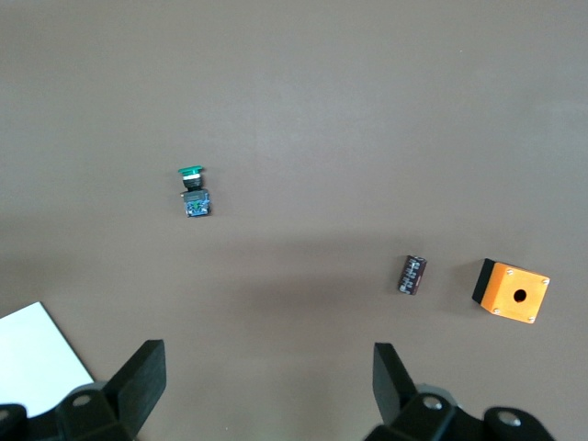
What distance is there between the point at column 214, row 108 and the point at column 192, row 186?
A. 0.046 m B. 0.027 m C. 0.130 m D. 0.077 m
C
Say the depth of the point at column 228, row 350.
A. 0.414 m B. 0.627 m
B
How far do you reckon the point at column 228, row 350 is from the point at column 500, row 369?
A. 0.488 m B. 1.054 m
A
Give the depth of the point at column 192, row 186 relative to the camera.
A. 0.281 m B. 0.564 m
B
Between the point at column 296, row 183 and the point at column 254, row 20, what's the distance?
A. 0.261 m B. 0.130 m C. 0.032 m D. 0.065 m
A
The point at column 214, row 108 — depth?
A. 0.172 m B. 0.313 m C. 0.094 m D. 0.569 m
D
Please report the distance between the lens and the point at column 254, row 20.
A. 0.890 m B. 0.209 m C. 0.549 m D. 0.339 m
C
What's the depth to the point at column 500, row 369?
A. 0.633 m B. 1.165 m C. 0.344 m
A
